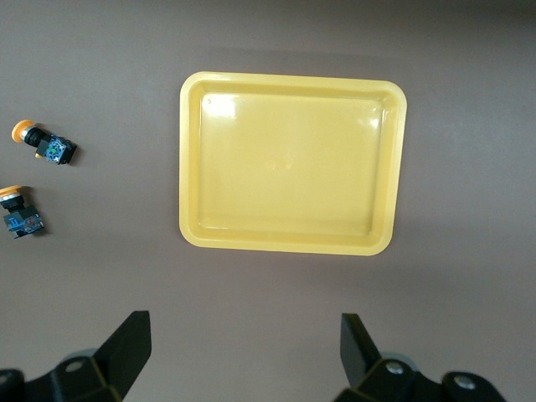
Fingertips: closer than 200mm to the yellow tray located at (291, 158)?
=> No
